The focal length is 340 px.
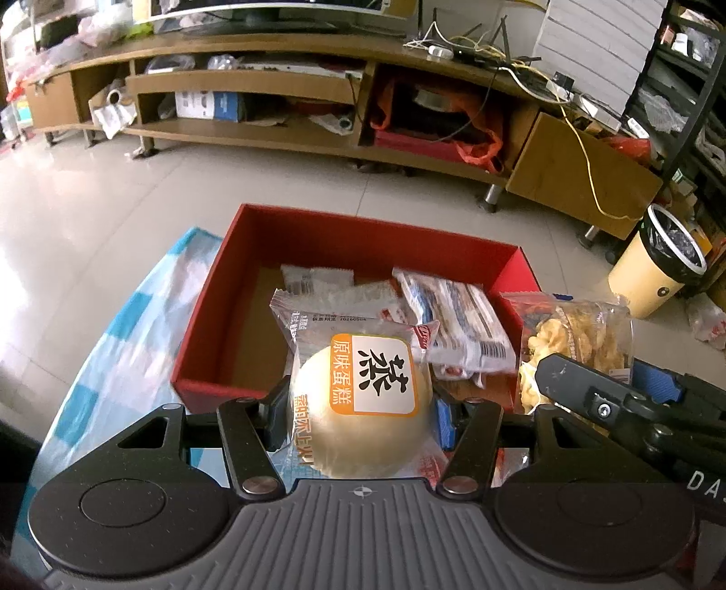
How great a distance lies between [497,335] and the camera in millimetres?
266

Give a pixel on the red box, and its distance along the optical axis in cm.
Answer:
(218, 318), 23.8 cm

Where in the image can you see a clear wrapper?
(359, 400)

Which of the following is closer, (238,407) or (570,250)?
(238,407)

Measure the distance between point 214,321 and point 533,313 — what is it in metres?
0.21

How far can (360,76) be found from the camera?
62.9 cm

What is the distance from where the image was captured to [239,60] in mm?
625

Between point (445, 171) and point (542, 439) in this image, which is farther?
point (445, 171)

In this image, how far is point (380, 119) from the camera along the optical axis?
73.1 cm

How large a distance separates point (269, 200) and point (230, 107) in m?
0.32

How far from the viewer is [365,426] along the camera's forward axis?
0.336ft

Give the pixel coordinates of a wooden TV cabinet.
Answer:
(318, 105)

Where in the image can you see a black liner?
(660, 247)

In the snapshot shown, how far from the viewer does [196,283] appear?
0.30 meters

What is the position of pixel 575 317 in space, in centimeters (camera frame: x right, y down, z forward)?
(10.0, 0.4, 13.7)

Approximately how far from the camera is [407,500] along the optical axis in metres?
0.06

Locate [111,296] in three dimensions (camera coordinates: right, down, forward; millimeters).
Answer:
(-531, -24, 577)

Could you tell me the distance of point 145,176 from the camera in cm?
81.8

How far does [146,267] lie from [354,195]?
54.4 centimetres

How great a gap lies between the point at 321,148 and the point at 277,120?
18.7cm

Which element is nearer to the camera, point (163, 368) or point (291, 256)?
point (163, 368)
